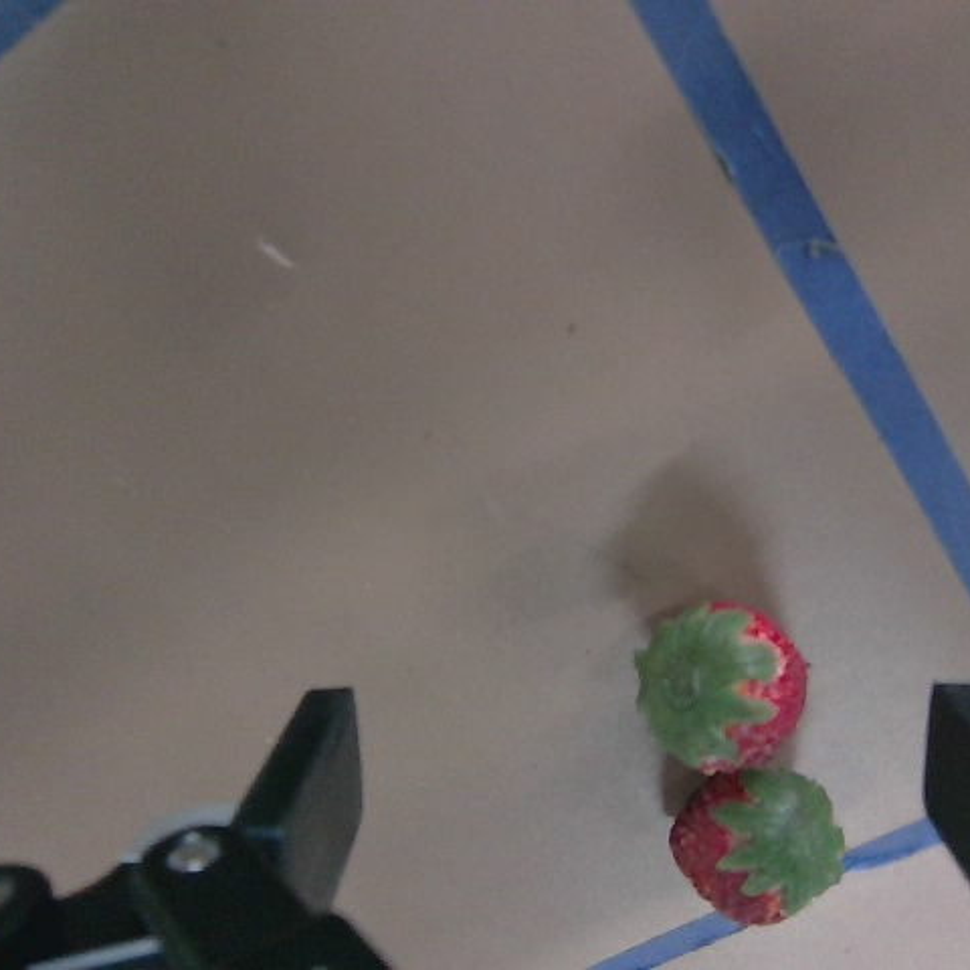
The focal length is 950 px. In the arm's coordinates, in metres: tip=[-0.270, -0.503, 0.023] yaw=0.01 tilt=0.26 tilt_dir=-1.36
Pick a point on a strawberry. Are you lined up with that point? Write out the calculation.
Strawberry: pixel (722, 675)
Where the gripper would land: (621, 601)
Error right in the picture ~ 0.016 m
Error up in the picture ~ 0.000 m
Picture right, in the arm's axes = (cos(yaw), sin(yaw)) = (cos(0.01), sin(0.01)) = (1.000, 0.010)
Picture up, in the arm's axes = (-sin(yaw), cos(yaw)) = (-0.010, 1.000)
Move = error right * picture right + error up * picture up = 0.016 * (1.000, 0.010) + 0.000 * (-0.010, 1.000) = (0.016, 0.000) m
Goal = tip + move = (-0.270, -0.503) + (0.016, 0.000) = (-0.254, -0.503) m
Distance to move = sqrt(0.016**2 + 0.000**2) = 0.016 m
Lined up (within 0.02 m)? 0.016 < 0.02, so yes
